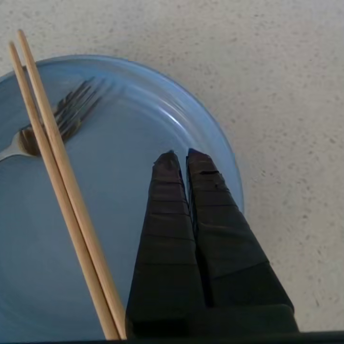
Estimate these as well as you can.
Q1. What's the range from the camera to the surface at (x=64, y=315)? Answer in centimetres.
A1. 18.2 centimetres

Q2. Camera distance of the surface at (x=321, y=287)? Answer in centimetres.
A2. 21.1 centimetres

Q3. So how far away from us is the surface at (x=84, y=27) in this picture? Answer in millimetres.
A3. 246 millimetres

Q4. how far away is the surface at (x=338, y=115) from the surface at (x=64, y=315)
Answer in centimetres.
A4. 24.4 centimetres

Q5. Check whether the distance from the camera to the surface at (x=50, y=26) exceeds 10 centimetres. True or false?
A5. true

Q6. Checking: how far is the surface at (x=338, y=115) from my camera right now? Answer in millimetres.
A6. 247 millimetres

